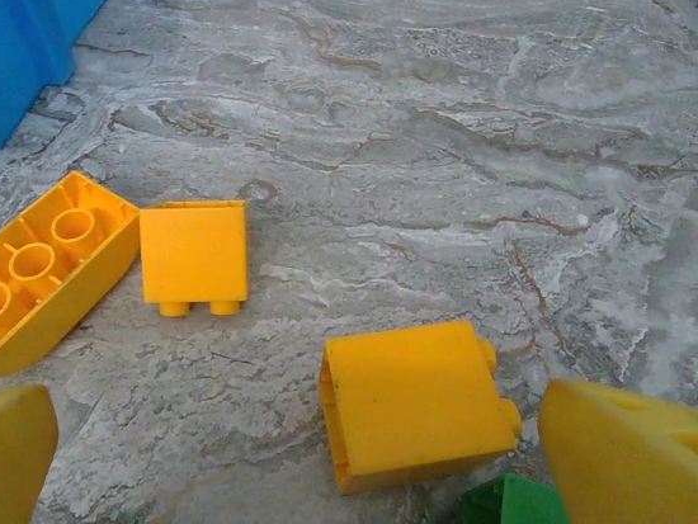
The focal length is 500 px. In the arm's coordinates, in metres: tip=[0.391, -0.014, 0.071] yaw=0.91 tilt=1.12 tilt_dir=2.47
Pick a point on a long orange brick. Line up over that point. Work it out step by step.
Long orange brick: pixel (19, 289)
Spot straight below the gripper: (296, 472)
Offset right in the image ≈ -0.081 m
Offset up in the image ≈ 0.046 m
Image right, in the arm's axes = (cos(yaw), sin(yaw)) = (cos(0.91), sin(0.91)) = (0.614, 0.790)
Image up, in the arm's axes = (-sin(yaw), cos(yaw)) = (-0.790, 0.614)
Move = offset right · image right + offset up · image up = -0.081 · (0.614, 0.790) + 0.046 · (-0.790, 0.614) = (-0.086, -0.036) m
New position = tip + move = (0.391, -0.014) + (-0.086, -0.036) = (0.305, -0.050) m
Length of the move = √((-0.086)² + (-0.036)²) = 0.093 m
Lined up already (within 0.02 m)? 0.093 ≥ 0.02, so no
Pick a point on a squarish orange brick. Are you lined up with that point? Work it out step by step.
Squarish orange brick: pixel (413, 404)
Spot straight below the gripper: (296, 472)
Offset right in the image ≈ 0.027 m
Offset up in the image ≈ 0.007 m
Image right, in the arm's axes = (cos(yaw), sin(yaw)) = (cos(0.91), sin(0.91)) = (0.614, 0.790)
Image up, in the arm's axes = (-sin(yaw), cos(yaw)) = (-0.790, 0.614)
Move = offset right · image right + offset up · image up = 0.027 · (0.614, 0.790) + 0.007 · (-0.790, 0.614) = (0.011, 0.026) m
New position = tip + move = (0.391, -0.014) + (0.011, 0.026) = (0.402, 0.012) m
Length of the move = √(0.011² + 0.026²) = 0.028 m
Lined up (within 0.02 m)? 0.028 ≥ 0.02, so no
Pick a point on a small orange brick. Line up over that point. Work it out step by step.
Small orange brick: pixel (194, 251)
Spot straight below the gripper: (296, 472)
Offset right in the image ≈ -0.029 m
Offset up in the image ≈ 0.056 m
Image right, in the arm's axes = (cos(yaw), sin(yaw)) = (cos(0.91), sin(0.91)) = (0.614, 0.790)
Image up, in the arm's axes = (-sin(yaw), cos(yaw)) = (-0.790, 0.614)
Move = offset right · image right + offset up · image up = -0.029 · (0.614, 0.790) + 0.056 · (-0.790, 0.614) = (-0.062, 0.011) m
New position = tip + move = (0.391, -0.014) + (-0.062, 0.011) = (0.329, -0.003) m
Length of the move = √((-0.062)² + 0.011²) = 0.063 m
Lined up already (within 0.02 m)? 0.063 ≥ 0.02, so no
